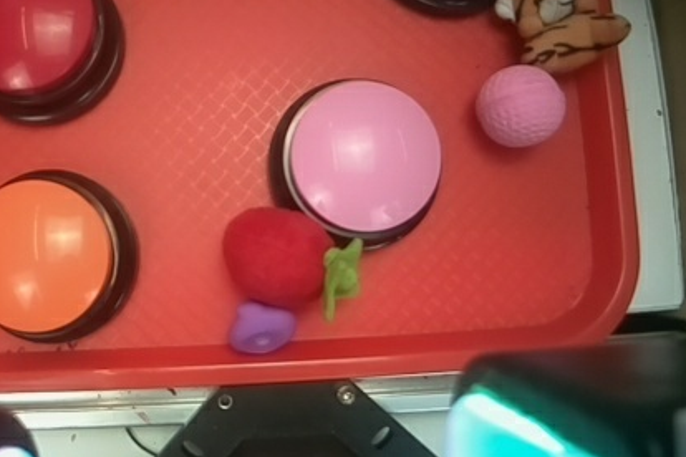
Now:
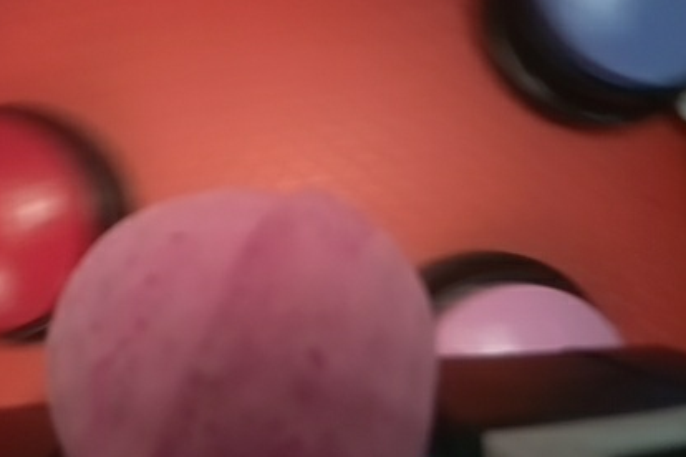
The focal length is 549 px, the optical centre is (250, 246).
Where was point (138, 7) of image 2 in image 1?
out of view
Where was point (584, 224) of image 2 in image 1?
[428, 79]
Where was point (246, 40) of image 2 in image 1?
out of view
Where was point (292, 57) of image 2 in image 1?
out of view
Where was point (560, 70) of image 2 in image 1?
out of view
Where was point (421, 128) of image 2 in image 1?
[324, 6]
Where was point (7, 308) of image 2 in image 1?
[34, 76]
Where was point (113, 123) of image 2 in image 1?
out of view
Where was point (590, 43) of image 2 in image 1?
out of view
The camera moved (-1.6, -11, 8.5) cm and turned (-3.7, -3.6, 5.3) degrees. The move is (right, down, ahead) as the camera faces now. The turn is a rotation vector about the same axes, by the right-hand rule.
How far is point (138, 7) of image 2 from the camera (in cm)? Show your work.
Same point in image 1: out of view, so can't triangulate
Estimated depth: about 20.1 cm
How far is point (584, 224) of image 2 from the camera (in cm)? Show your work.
Same point in image 1: (428, 79)
Lens distortion: too large to triangulate
Estimated depth: about 19.3 cm
